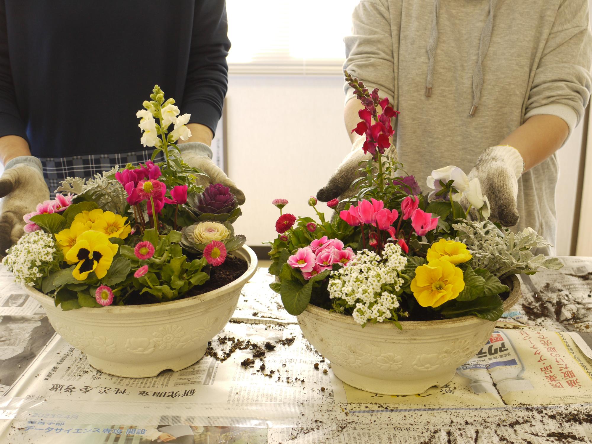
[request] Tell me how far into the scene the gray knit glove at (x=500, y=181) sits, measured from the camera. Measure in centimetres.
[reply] About 108.4 centimetres.
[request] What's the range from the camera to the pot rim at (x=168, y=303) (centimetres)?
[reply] The camera is 84.9 centimetres from the pot rim at (x=168, y=303).
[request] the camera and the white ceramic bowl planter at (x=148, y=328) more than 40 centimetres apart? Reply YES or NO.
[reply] YES.
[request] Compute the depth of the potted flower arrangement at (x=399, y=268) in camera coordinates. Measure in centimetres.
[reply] Somewhere near 79.7 centimetres.
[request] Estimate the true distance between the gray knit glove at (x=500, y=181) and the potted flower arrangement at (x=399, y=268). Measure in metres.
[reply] Roughly 0.389 metres.
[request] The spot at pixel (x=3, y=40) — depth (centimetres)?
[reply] 133.2 centimetres, roughly.
